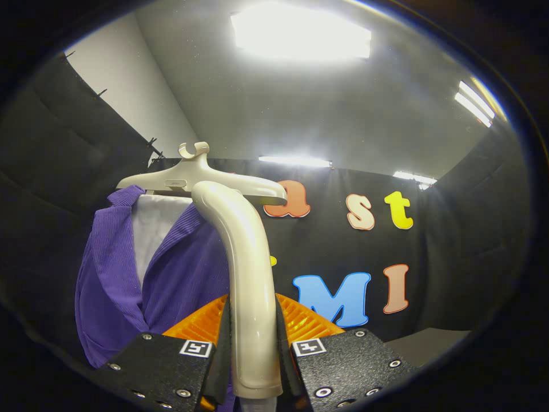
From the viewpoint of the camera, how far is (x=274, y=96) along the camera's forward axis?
5.838 feet

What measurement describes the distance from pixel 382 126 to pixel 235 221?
8.488 feet

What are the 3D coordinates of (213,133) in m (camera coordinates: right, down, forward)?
(-0.883, -1.276, 2.524)

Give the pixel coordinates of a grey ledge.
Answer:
(429, 340)

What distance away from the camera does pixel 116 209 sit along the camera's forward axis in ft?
0.734

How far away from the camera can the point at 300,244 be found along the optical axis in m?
0.779

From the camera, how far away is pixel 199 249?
21.8 cm

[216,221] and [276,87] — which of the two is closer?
[216,221]

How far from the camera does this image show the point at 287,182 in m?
0.974

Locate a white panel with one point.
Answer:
(154, 229)

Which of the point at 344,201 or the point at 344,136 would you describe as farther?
the point at 344,136

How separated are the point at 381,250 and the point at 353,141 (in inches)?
83.10

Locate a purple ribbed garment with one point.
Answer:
(120, 286)

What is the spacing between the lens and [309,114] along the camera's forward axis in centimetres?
200.3

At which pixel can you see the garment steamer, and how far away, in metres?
(246, 268), 0.121 metres

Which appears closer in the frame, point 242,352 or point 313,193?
point 242,352

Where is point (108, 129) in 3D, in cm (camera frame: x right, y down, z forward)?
(-84.3, -48.9, 60.5)

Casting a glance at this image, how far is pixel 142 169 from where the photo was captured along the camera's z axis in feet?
3.148

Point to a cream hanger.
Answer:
(191,171)

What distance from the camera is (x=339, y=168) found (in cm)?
107.8

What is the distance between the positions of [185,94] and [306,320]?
2.509 meters

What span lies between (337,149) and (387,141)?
2.626 ft
